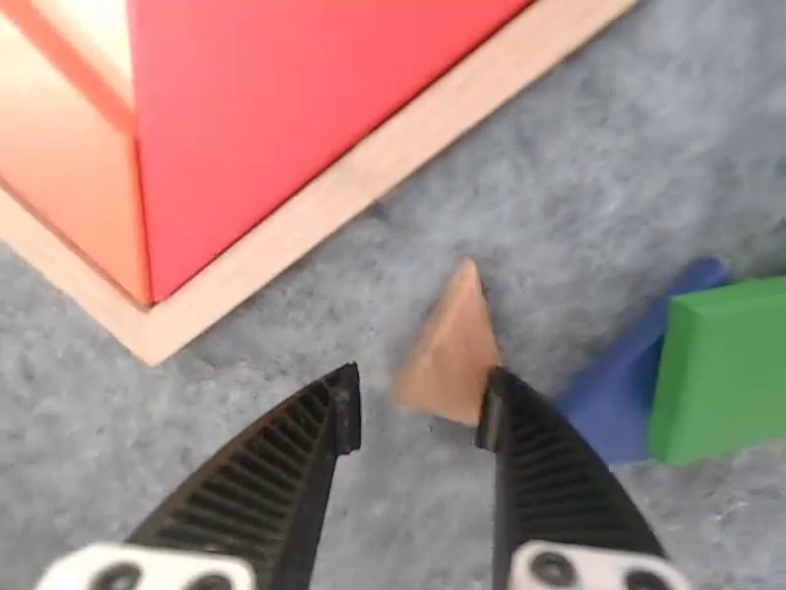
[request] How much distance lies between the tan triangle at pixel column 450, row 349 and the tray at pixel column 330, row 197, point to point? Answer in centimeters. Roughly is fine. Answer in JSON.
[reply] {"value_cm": 4}
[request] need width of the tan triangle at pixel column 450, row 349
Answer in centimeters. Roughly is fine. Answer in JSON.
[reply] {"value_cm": 2}
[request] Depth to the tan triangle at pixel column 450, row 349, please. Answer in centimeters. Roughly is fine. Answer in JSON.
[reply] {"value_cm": 12}
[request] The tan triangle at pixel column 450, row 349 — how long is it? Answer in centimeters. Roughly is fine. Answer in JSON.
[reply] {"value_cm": 3}
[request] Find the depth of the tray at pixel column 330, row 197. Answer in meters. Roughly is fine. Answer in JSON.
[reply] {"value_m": 0.10}
